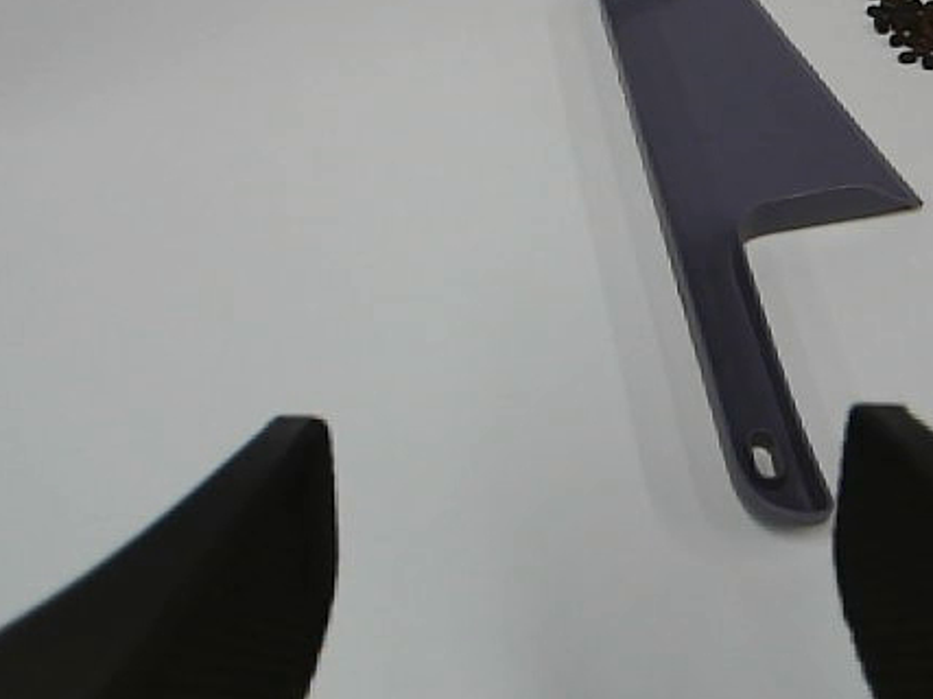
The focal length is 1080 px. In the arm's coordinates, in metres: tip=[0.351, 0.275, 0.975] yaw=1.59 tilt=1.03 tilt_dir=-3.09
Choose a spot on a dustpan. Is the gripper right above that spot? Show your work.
Dustpan: at (748, 145)
Going straight down, the gripper lands: below the picture
Error right in the picture ≈ 0.070 m
Error up in the picture ≈ 0.278 m
Picture right, in the arm's axes = (cos(yaw), sin(yaw)) = (cos(1.59), sin(1.59)) = (-0.019, 1.000)
Picture up, in the arm's axes = (-sin(yaw), cos(yaw)) = (-1.000, -0.019)
Move = error right × picture right + error up × picture up = 0.070 × (-0.019, 1.000) + 0.278 × (-1.000, -0.019) = (-0.279, 0.065) m
Goal = tip + move = (0.351, 0.275) + (-0.279, 0.065) = (0.072, 0.340) m
Length of the move = √((-0.279)² + 0.065²) = 0.286 m
Lined up (within 0.02 m)? 0.286 ≥ 0.02, so no
